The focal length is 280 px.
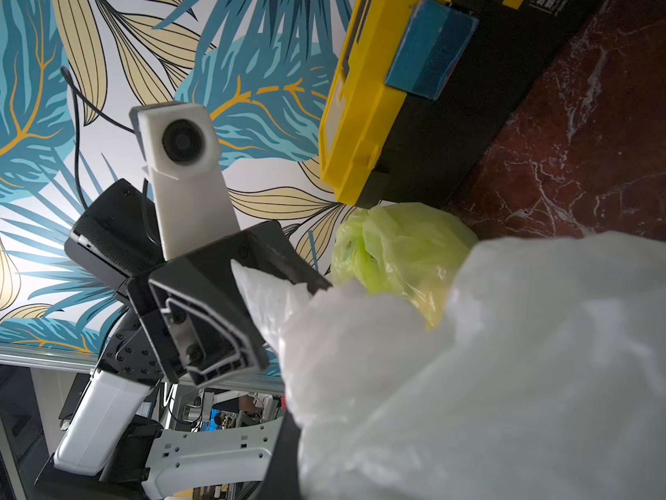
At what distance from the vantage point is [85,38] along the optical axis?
0.389 metres

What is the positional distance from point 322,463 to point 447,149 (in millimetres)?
345

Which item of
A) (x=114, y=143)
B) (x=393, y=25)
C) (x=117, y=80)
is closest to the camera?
(x=393, y=25)

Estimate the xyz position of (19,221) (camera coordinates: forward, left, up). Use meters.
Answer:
(0.481, 0.607, 0.050)

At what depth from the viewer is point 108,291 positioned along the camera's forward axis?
582 millimetres

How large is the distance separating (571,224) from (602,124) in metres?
0.076

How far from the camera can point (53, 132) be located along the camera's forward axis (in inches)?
16.97

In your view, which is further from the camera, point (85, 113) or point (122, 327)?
point (85, 113)

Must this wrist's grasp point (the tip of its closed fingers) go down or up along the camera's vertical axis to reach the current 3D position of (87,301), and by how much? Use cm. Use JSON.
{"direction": "down", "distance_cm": 6.0}

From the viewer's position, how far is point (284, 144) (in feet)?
1.703

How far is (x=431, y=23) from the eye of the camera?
246 millimetres

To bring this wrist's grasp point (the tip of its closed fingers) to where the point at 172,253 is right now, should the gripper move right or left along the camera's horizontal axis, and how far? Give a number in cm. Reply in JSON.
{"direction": "left", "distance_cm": 8.2}

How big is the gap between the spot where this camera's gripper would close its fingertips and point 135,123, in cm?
14.5

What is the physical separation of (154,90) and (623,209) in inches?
23.39

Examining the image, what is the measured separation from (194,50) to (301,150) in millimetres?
227

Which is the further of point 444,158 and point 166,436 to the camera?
point 166,436

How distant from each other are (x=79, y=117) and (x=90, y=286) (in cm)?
33.3

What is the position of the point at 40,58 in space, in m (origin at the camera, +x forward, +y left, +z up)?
(0.387, 0.456, 0.278)

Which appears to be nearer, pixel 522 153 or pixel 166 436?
pixel 522 153

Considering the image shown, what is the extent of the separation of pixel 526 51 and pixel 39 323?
97.3 centimetres

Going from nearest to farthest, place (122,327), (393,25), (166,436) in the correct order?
1. (122,327)
2. (393,25)
3. (166,436)

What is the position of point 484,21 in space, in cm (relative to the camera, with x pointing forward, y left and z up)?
(25.6, -13.0, 18.4)

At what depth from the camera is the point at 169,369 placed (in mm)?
153

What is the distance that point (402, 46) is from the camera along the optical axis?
0.840 feet

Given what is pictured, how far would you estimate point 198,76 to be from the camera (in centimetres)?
44.3

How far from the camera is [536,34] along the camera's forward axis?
274mm

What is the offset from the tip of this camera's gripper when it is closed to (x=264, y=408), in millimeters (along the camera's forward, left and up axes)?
(1006, 268, -537)
